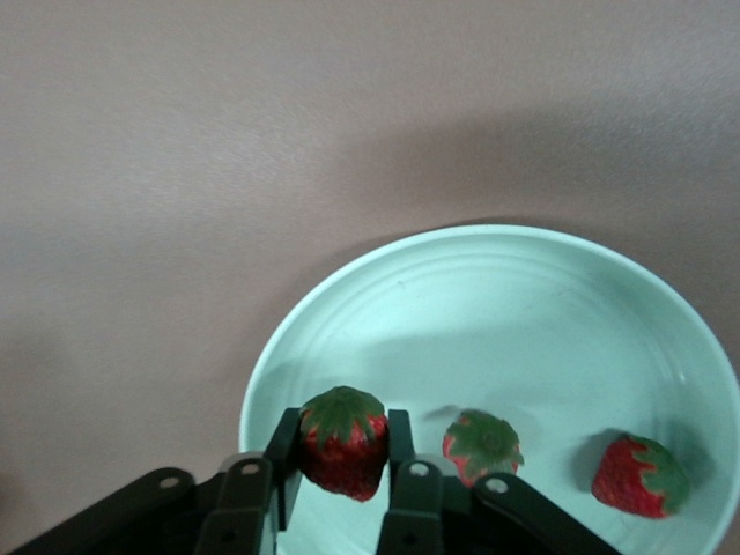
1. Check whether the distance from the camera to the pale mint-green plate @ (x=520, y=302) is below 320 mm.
Yep.
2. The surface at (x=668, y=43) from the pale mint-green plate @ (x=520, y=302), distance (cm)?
Somewhere around 10.8 cm.
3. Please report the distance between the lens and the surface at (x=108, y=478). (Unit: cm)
I'd say 23.0 cm.
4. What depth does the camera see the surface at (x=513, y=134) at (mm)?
Looks like 173 mm.
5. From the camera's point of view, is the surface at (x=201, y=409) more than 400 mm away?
Nope.
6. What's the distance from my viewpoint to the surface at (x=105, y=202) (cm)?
Approximately 19.2 cm.
